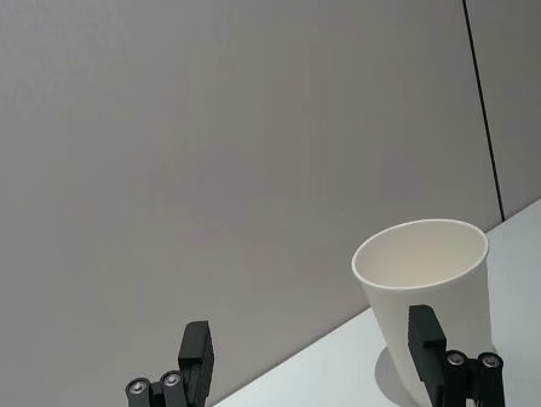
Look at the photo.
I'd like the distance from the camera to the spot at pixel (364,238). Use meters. Approximately 0.446 meters.
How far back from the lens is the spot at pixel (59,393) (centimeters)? Approximately 34.8 centimeters.
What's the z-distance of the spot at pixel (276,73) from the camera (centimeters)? Approximately 37.9 centimeters.
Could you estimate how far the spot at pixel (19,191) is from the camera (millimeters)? Approximately 316 millimeters.
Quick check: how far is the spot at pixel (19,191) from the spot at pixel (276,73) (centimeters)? Approximately 20.4 centimeters.
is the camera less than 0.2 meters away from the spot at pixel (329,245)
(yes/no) No.
